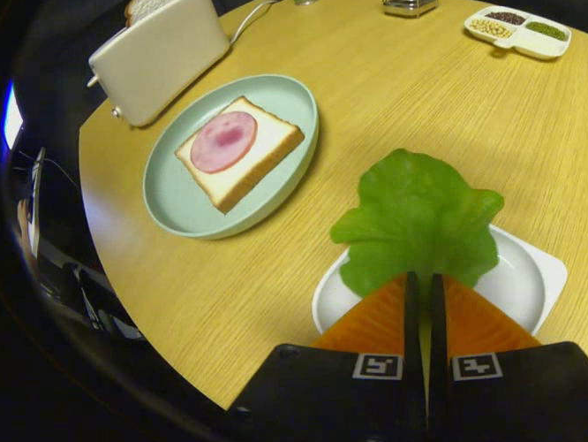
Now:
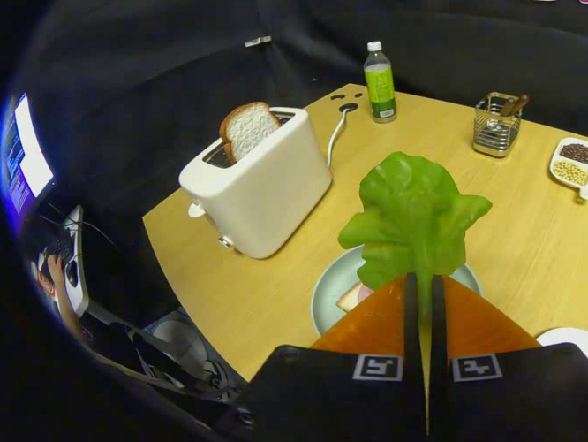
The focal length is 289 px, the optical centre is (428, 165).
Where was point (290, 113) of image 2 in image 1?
out of view
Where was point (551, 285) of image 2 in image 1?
[433, 139]
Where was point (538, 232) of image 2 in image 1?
[430, 83]
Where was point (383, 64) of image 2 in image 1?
out of view
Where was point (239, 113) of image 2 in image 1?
out of view
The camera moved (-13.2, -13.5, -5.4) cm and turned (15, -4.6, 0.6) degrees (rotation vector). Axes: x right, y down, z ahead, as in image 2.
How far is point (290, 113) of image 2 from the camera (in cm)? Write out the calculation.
In image 1: out of view, so can't triangulate
Depth by eye ≈ 39.3 cm
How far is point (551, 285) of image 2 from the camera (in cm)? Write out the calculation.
In image 1: (433, 139)
Lens distortion: too large to triangulate
Depth by eye ≈ 32.1 cm
